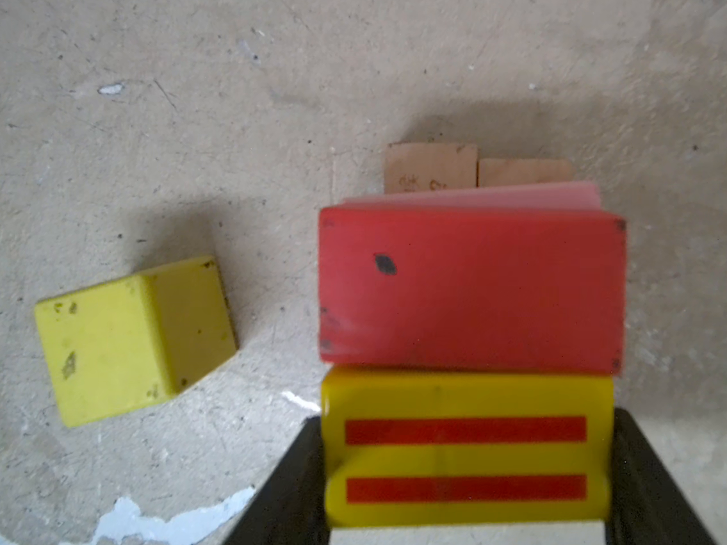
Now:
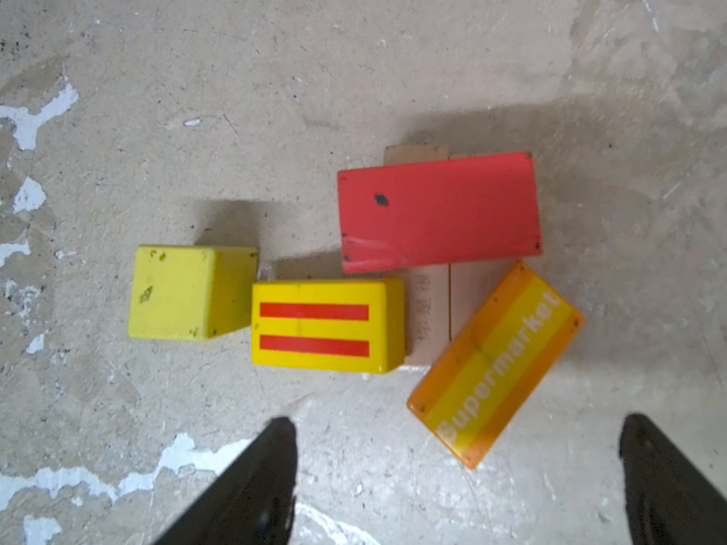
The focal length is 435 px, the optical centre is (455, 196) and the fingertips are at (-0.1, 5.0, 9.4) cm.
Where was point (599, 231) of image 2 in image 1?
[672, 263]
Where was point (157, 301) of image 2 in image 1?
[87, 368]
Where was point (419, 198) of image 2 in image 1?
[441, 266]
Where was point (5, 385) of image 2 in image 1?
out of view
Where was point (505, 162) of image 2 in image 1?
[576, 223]
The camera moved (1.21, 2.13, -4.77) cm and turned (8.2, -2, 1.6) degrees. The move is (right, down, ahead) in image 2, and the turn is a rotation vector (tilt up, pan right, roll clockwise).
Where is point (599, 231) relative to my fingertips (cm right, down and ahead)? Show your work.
Same point in image 1: (672, 263)
Lens distortion: small
Corrected for the turn = (672, 263) rotated by (-8.2, 2, -1.6) degrees = (702, 324)
Parallax in x = 702 - 599 = 103 px
Pixels from centre = 702 - 455 = 247 px
Depth = (focal length × move right - pixels from centre × move ahead) / parallax = (435 × 1.21 - 247 × (-4.77)) / 103 = (526.35 - (-1178.19)) / 103 = 1704.54 / 103 = 16.5 cm
Right of the camera = (x - centre x) × depth / focal length = (599 - 455) × 16.5 / 435 = 5.5 cm
Down from the camera = (y - centre y) × depth / focal length = (231 - 196) × 16.5 / 435 = 1.3 cm
Offset = (right, down, depth) - fingertips = (5.5, 1.3, 16.5) - (-0.1, 5.0, 9.4) = (5.6, -3.7, 7.1) cm
Would closing now pinch that exact spot? no
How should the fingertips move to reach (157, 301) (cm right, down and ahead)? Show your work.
Same point in image 1: (87, 368)
Lens distortion: small
Corrected for the turn = (87, 368) rotated by (-8.2, 2, -1.6) degrees = (93, 449)
Parallax in y = 449 - 301 = 148 px
Pixels from centre = 449 - 196 = 253 px
Depth = (focal length × move down - pixels from centre × move ahead) / parallax = (435 × 2.13 - 253 × (-4.77)) / 148 = (926.55 - (-1206.81)) / 148 = 2133.36 / 148 = 14.4 cm
Right of the camera ≈ -9.9 cm
Down from the camera ≈ 3.3 cm
Offset = (right, down, depth) - fingertips = (-9.9, 3.3, 14.4) - (-0.1, 5.0, 9.4) = (-9.8, -1.7, 5.0) cm
Would closing now pinch that exact spot? no
